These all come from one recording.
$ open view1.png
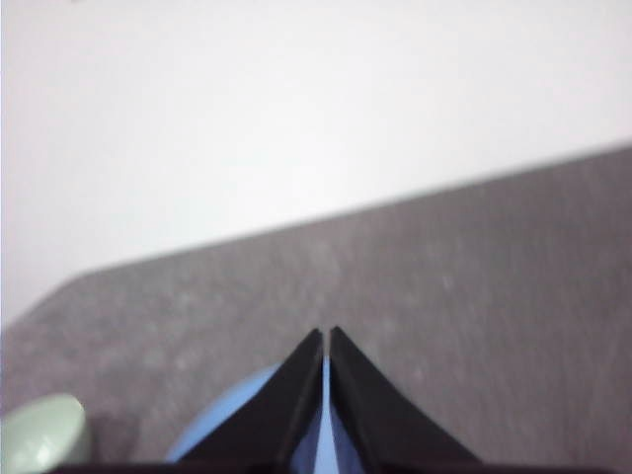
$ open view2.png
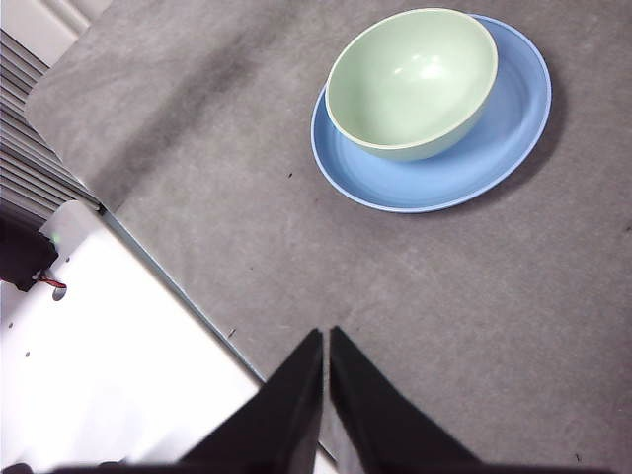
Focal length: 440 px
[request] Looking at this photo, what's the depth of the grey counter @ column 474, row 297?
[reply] The grey counter @ column 474, row 297 lies at roughly 327 mm from the camera.
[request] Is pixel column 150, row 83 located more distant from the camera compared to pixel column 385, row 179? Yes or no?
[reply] Yes
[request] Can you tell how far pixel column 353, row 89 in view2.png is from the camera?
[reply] The camera depth at pixel column 353, row 89 in view2.png is 406 mm.
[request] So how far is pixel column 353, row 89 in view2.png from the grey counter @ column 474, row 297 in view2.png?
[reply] The distance of pixel column 353, row 89 in view2.png from the grey counter @ column 474, row 297 in view2.png is about 213 mm.
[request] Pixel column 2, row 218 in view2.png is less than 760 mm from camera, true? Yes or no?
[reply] Yes
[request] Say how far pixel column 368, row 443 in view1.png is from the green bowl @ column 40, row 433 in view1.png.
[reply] A string stretched from pixel column 368, row 443 in view1.png to the green bowl @ column 40, row 433 in view1.png would measure 520 mm.
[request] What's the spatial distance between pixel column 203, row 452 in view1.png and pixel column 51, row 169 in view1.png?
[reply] As the crow flies, pixel column 203, row 452 in view1.png to pixel column 51, row 169 in view1.png is 968 mm.
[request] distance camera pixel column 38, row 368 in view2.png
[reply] The camera sees pixel column 38, row 368 in view2.png at a depth of 452 mm.
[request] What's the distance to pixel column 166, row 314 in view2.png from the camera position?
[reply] Along the camera's viewing axis, pixel column 166, row 314 in view2.png is 421 mm out.
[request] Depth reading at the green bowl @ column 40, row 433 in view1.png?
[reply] The camera is separated from the green bowl @ column 40, row 433 in view1.png by 460 mm.
